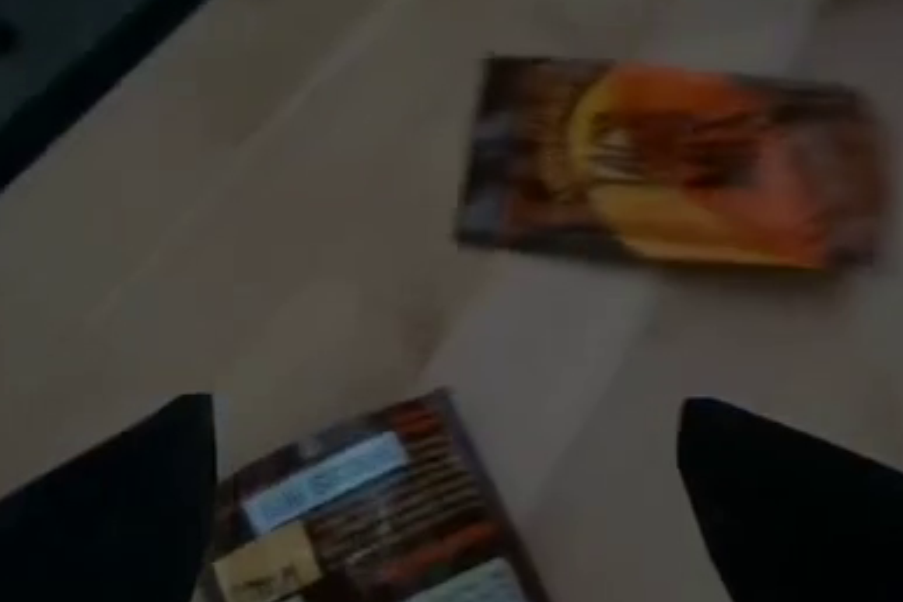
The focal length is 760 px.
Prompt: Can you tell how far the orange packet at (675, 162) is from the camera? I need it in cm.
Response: 23.9 centimeters

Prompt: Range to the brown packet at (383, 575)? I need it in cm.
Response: 18.2 centimeters

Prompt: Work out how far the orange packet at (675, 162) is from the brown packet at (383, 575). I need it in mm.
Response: 154 millimeters

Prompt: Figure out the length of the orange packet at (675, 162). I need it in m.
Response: 0.128 meters

